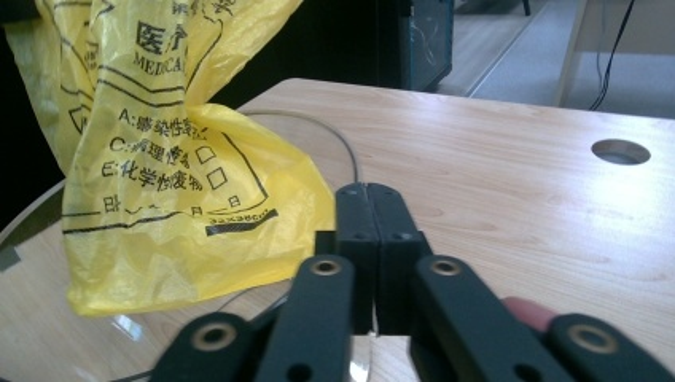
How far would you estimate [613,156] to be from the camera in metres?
0.36

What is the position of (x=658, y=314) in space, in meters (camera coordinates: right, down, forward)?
(0.218, 0.084, 0.234)

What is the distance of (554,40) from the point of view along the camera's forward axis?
2.25 m

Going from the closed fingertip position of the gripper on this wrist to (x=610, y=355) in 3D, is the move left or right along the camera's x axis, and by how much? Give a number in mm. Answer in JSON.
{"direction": "right", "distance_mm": 32}

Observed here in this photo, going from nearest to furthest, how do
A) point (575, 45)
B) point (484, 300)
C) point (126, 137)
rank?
point (484, 300), point (126, 137), point (575, 45)

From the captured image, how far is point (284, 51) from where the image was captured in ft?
4.66

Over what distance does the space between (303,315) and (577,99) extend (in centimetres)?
180.7

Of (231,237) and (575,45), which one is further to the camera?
(575,45)

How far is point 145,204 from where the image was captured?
0.14 m

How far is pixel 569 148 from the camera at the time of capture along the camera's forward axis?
1.256ft

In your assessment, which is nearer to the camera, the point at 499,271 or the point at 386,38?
the point at 499,271

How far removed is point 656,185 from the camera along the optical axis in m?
0.32

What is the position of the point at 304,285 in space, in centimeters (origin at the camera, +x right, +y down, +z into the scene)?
(-0.6, 1.8, 6.6)

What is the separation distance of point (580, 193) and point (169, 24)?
36.3 centimetres

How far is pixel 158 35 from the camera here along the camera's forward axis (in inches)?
5.18

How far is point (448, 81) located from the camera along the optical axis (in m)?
2.03

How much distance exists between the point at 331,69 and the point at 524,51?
1408 millimetres

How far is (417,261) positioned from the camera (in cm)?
7.5

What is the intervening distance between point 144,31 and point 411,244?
12.6cm

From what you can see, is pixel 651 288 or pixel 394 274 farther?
pixel 651 288

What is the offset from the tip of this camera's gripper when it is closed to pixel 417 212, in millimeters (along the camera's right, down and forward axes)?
(72, 15, 233)

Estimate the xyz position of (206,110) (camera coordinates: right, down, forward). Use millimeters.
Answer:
(-55, -34, 146)

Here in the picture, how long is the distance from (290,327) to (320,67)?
163.3 centimetres

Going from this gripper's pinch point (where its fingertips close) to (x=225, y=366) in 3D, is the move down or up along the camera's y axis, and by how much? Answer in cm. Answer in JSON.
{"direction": "down", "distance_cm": 1.9}

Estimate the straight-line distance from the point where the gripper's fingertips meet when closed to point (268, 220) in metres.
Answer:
0.05

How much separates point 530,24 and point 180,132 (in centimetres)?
307.6

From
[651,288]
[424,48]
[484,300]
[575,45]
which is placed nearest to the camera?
[484,300]
